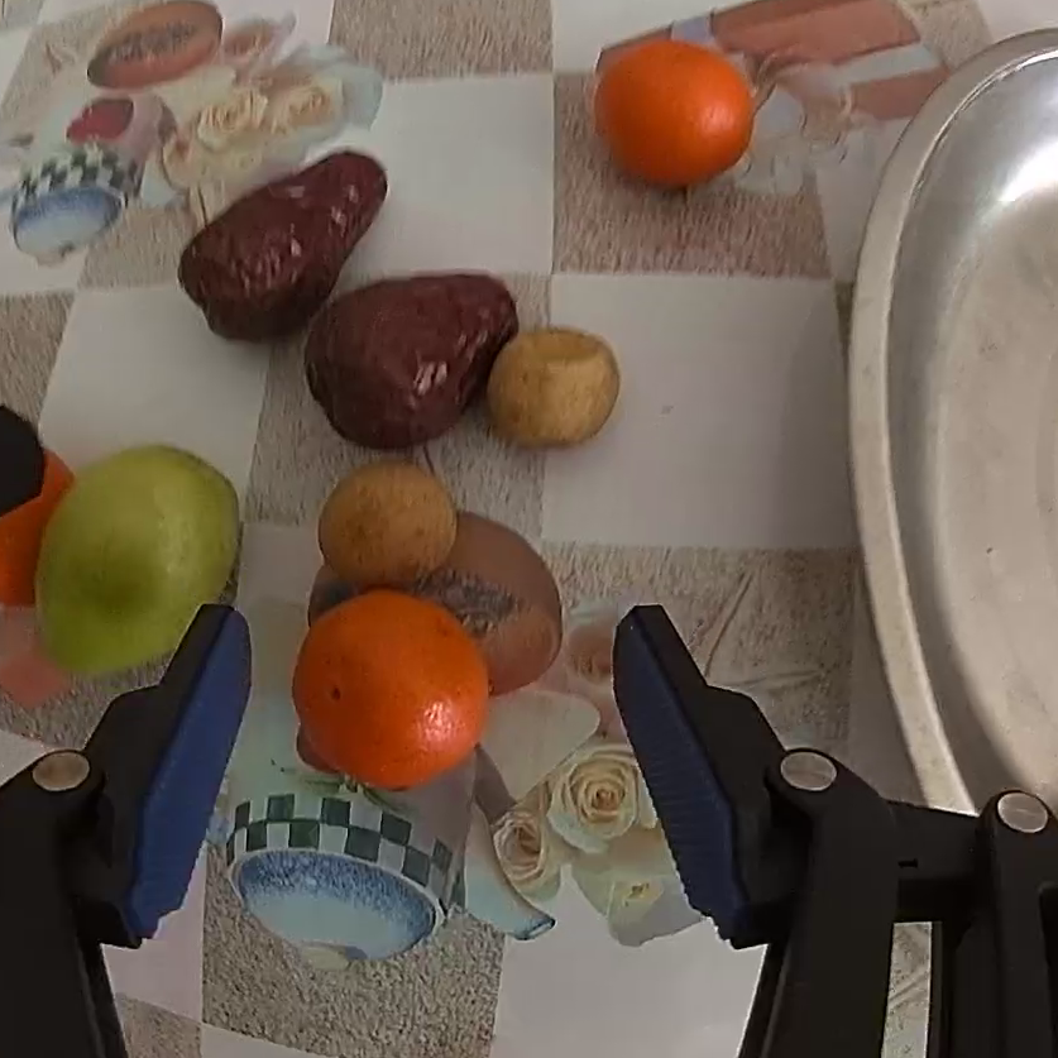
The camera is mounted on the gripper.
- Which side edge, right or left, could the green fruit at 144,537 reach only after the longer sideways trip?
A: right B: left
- A
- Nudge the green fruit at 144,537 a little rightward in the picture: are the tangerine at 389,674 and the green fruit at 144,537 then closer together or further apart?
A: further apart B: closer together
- B
